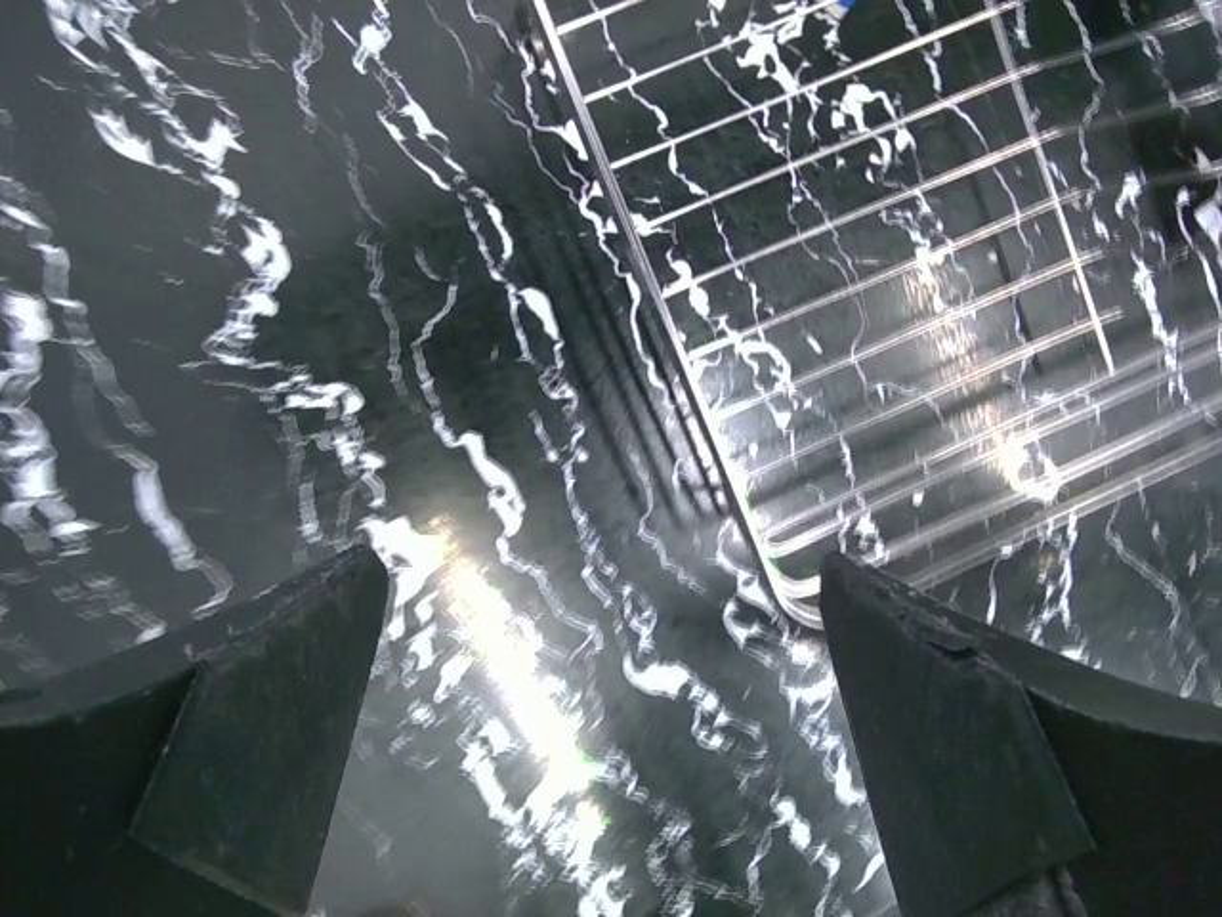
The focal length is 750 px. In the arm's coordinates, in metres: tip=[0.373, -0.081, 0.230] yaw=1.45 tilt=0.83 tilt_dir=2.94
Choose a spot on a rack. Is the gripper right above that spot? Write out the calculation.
Rack: pixel (1024, 402)
Spot straight below the gripper: (568, 486)
Offset right in the image: about 0.232 m
Offset up in the image: about 0.045 m
Image right, in the arm's axes = (cos(yaw), sin(yaw)) = (cos(1.45), sin(1.45)) = (0.121, 0.993)
Image up, in the arm's axes = (-sin(yaw), cos(yaw)) = (-0.993, 0.121)
Move = offset right * image right + offset up * image up = 0.232 * (0.121, 0.993) + 0.045 * (-0.993, 0.121) = (-0.017, 0.236) m
Goal = tip + move = (0.373, -0.081) + (-0.017, 0.236) = (0.356, 0.155) m
Distance to move = sqrt((-0.017)^2 + 0.236^2) = 0.237 m
Lined up (within 0.02 m)? 0.237 >= 0.02, so no
